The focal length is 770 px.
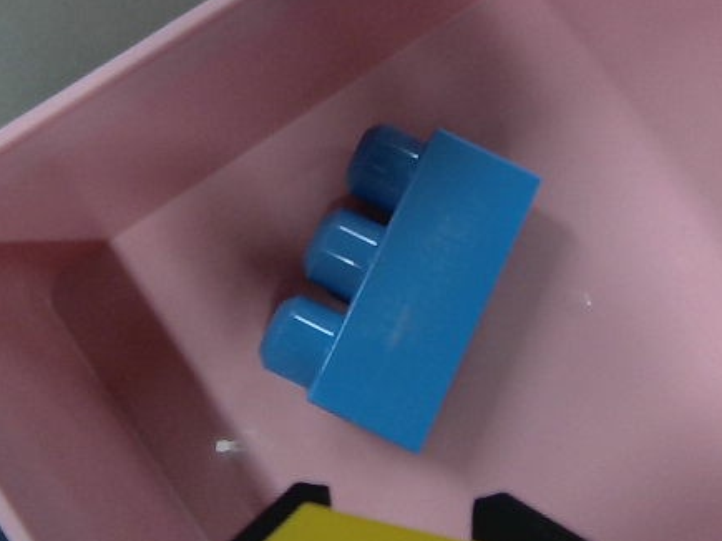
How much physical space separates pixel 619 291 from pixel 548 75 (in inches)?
3.34

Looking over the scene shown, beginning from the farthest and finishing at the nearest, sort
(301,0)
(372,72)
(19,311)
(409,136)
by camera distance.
1. (372,72)
2. (409,136)
3. (19,311)
4. (301,0)

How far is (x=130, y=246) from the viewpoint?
26.8 cm

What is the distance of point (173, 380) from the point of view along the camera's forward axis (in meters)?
0.27

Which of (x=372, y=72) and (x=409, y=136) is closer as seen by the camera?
(x=409, y=136)

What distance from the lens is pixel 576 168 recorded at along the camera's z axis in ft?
0.94

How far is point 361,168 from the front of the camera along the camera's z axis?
25.5 centimetres

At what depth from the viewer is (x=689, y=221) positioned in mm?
291

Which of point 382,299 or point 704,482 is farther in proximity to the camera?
point 704,482

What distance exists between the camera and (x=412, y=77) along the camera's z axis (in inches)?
11.17

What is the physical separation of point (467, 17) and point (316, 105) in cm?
6.8

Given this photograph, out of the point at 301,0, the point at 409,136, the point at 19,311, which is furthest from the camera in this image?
the point at 409,136

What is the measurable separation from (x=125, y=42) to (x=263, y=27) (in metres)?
0.11

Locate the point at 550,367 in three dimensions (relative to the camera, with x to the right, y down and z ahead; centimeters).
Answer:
(6.8, 3.5, 28.1)

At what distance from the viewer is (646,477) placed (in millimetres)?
282

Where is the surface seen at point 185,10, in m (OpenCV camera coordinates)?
(-0.065, -0.096, 0.278)

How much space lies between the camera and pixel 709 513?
28.3 cm

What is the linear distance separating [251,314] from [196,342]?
2.1 centimetres

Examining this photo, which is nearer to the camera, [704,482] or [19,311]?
[19,311]

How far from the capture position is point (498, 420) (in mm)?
278

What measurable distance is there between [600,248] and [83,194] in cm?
18.2

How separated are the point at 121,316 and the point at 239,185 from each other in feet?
0.20

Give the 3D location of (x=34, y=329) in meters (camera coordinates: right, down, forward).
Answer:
(-0.099, 0.018, 0.233)
